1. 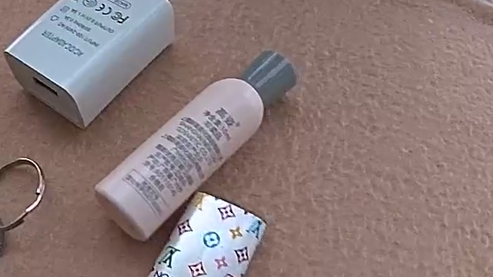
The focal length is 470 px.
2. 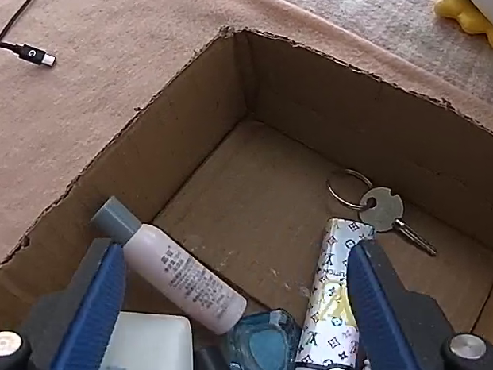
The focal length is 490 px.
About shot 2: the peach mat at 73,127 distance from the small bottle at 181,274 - 132 millimeters
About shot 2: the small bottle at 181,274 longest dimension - 71 millimeters
